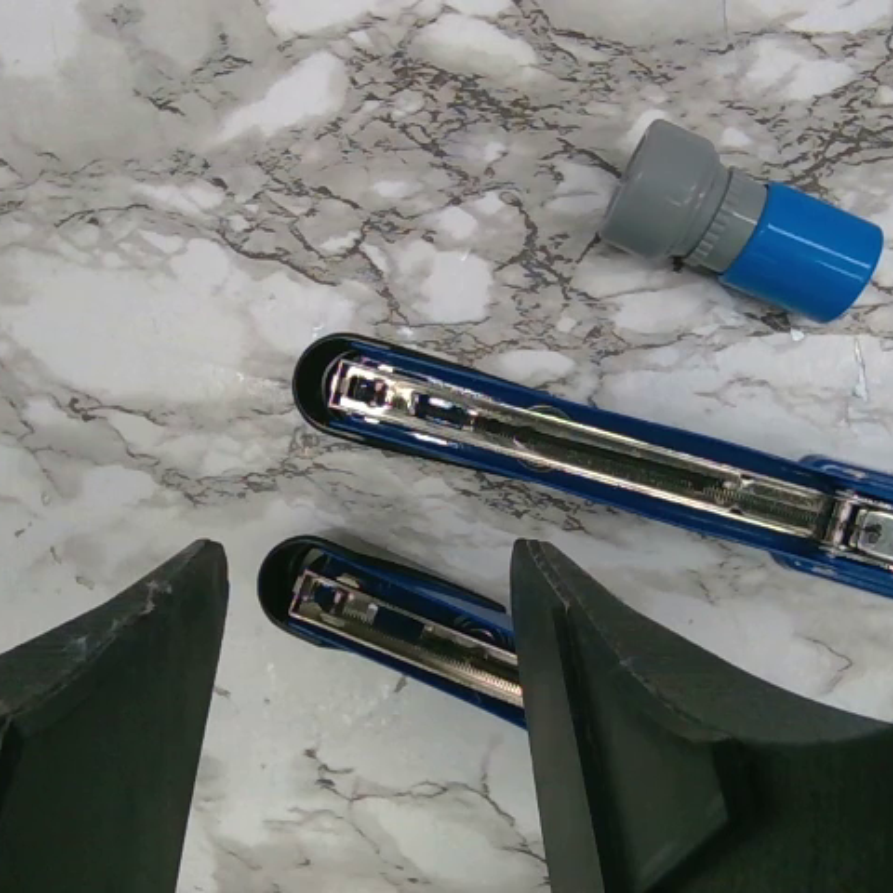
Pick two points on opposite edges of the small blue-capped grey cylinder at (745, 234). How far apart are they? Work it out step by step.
Physical span ≈ 6.6 cm
Edge pixels: (624, 173), (860, 292)
Apparent span = √((860 − 624)² + (292 − 173)²) = 264 px
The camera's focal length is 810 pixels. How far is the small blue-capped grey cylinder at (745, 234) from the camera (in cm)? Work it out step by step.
Distance from the camera = focal length × physical span / apparent span = 810 × 6.6 / 264 = 20.2 cm
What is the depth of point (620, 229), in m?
0.20
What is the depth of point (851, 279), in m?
0.20
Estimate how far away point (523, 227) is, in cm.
22.9
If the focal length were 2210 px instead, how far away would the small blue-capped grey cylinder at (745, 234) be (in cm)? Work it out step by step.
Distance from the camera = focal length × physical span / apparent span = 2210 × 6.6 / 264 = 55.2 cm
